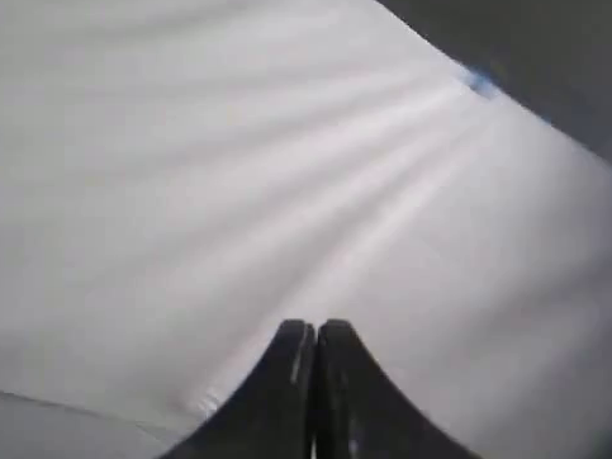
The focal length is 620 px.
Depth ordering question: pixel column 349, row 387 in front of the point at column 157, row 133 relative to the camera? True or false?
True.
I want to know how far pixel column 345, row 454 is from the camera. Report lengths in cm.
7.1 cm.
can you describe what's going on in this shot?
a pale, wrinkled sheet of what looks like fabric fills most of the view, with creases running diagonally across it. a dark two-pronged shape pokes up from the bottom edge, and there's a small blue spot near the upper right. the whole picture is pretty blurry.
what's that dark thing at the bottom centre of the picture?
looks like the gripper's fingers
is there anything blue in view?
yes, a small blue spot
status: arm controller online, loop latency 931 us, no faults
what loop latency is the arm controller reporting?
the loop latency is 931 us.
